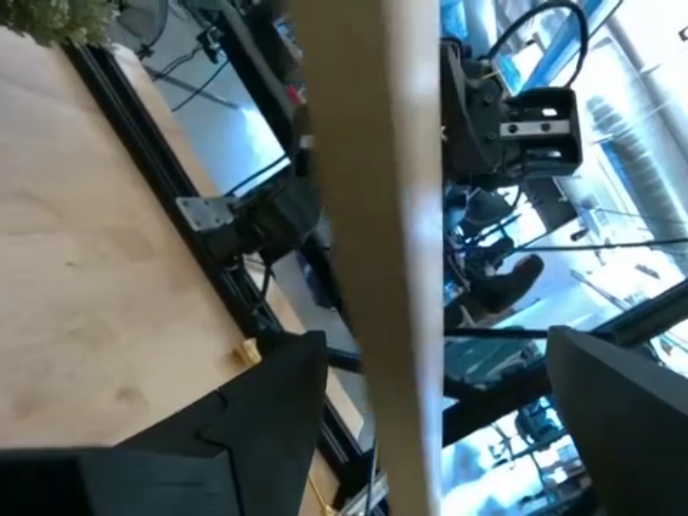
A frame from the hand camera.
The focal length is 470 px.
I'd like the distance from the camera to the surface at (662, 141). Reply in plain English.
Close to 3.87 metres.
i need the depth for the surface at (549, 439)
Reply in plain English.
About 4.87 metres.
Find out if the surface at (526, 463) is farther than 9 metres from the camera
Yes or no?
no
